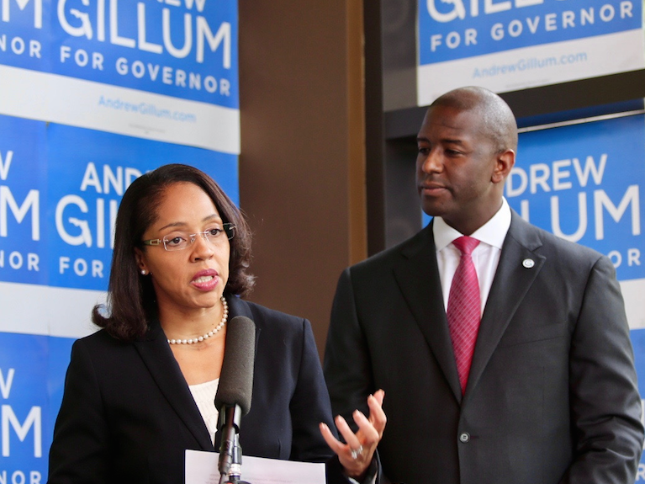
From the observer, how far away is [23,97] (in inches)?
171

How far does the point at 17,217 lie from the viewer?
167 inches

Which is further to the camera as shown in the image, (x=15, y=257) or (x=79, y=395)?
(x=15, y=257)

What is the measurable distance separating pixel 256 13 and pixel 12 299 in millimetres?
1910

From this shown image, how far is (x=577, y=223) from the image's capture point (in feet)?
14.8

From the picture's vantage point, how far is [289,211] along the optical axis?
16.4 ft

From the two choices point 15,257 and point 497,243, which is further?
point 15,257

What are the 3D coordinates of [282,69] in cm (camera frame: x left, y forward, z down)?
(19, 506, -83)

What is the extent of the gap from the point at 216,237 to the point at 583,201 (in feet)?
7.61

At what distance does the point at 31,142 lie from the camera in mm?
4347

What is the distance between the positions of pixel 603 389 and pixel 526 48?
6.89 ft

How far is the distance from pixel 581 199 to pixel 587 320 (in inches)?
60.9

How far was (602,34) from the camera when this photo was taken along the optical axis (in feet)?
14.5

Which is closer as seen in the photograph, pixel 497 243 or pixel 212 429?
pixel 212 429

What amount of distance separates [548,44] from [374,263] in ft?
5.63

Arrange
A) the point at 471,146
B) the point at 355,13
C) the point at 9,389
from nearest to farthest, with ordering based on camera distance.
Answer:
the point at 471,146 → the point at 9,389 → the point at 355,13

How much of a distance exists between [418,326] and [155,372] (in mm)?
941

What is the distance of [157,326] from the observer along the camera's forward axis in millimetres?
2675

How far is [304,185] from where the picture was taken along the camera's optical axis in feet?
16.2

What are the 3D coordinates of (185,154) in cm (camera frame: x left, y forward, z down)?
(65, 497, -41)

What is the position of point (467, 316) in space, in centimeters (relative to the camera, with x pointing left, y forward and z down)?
(-44, 314, 22)

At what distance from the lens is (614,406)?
295cm

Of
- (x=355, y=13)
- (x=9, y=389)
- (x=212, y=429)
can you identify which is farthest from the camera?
(x=355, y=13)
